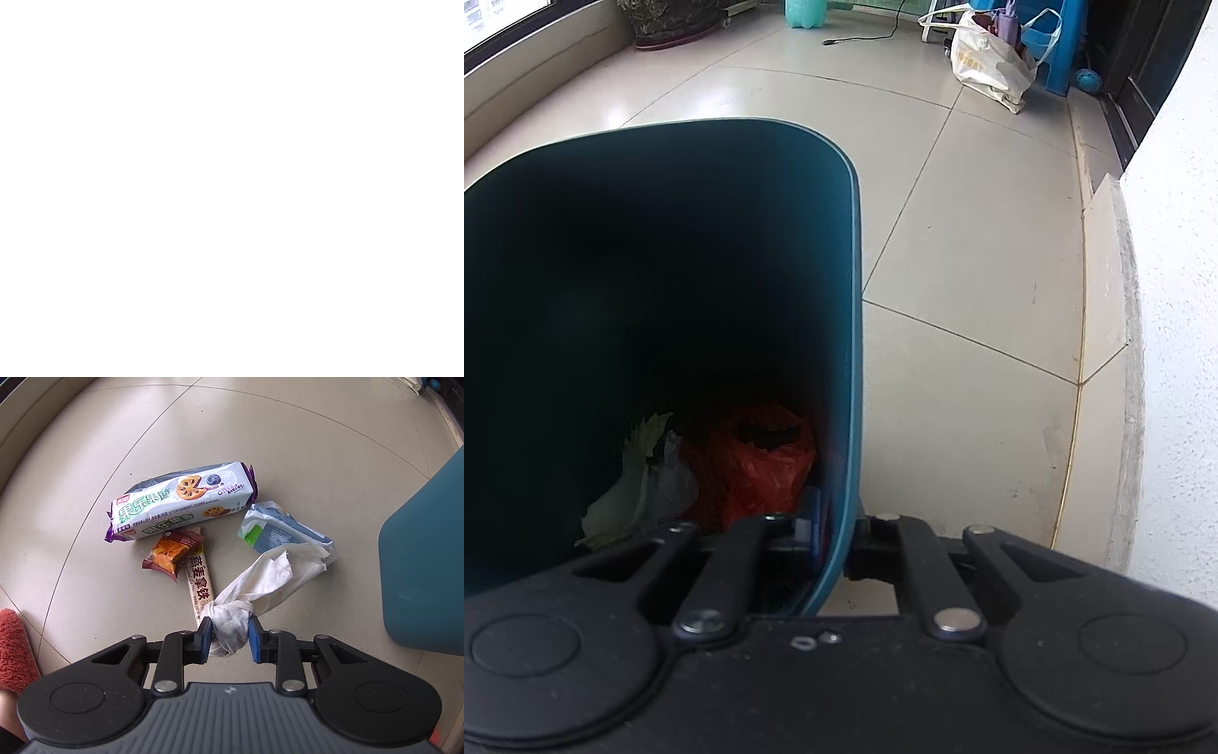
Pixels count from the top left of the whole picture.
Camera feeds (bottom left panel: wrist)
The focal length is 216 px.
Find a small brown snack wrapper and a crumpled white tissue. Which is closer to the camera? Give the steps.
Small brown snack wrapper: at (171, 554), depth ≈ 22.8 cm
Crumpled white tissue: at (261, 586), depth ≈ 15.8 cm
Depths: 15.8 < 22.8
Answer: crumpled white tissue
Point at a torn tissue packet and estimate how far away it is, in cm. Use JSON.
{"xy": [278, 533], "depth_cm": 22.7}
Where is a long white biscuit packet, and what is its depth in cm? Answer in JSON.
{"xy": [182, 502], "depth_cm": 21.8}
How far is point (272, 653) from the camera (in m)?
0.09
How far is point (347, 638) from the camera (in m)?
0.23
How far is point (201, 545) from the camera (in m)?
0.25
